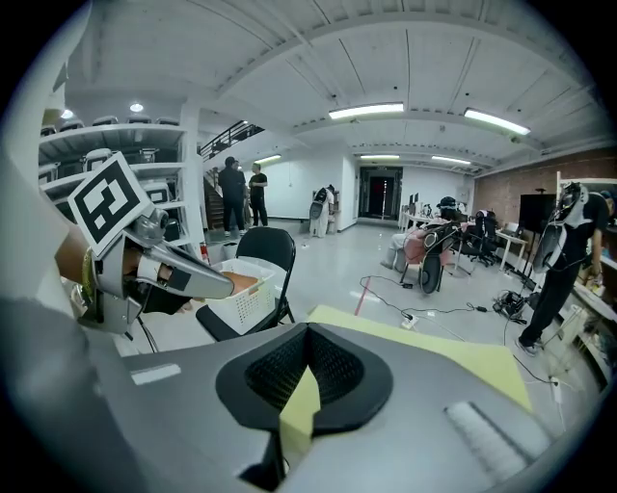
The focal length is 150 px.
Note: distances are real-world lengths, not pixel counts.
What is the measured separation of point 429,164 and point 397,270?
475.3cm

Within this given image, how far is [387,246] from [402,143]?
3252 mm

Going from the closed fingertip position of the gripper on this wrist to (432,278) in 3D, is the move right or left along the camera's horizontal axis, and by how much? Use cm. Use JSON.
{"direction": "right", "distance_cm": 136.8}

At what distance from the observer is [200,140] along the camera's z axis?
533.4 cm

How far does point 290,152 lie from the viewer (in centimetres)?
455.3

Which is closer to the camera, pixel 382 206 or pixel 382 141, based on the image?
pixel 382 141

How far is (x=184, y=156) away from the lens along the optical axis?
3.866ft

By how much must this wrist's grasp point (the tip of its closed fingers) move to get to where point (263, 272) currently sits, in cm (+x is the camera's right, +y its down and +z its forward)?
(-21.2, 4.9, 58.3)

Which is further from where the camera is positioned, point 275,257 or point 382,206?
point 382,206

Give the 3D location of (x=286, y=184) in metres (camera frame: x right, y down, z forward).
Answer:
(-0.797, -2.420, 5.001)

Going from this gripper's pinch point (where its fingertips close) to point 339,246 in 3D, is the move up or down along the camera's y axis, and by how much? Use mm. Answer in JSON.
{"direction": "up", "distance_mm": 138}

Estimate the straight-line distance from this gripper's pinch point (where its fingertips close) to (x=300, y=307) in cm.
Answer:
131.7

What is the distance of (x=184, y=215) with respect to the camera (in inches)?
63.40

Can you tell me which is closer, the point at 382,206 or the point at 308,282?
the point at 308,282

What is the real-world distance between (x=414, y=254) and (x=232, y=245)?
8.822 ft

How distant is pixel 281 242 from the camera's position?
0.727m

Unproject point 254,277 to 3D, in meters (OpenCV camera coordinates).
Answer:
(-0.290, 0.142, 0.742)

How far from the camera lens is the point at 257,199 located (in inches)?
129.27

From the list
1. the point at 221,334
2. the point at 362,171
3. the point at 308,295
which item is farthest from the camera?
the point at 362,171

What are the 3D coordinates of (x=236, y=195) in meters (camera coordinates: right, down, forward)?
(-1.470, -1.125, 2.706)

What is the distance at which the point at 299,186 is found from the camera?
15.639 feet

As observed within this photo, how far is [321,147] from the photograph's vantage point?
13.172ft

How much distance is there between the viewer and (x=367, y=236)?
4.023 m

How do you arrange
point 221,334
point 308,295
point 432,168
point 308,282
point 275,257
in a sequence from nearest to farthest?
1. point 221,334
2. point 275,257
3. point 308,295
4. point 308,282
5. point 432,168

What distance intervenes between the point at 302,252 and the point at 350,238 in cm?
163.4

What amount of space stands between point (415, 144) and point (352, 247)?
3.838 m

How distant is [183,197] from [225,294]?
2148 mm
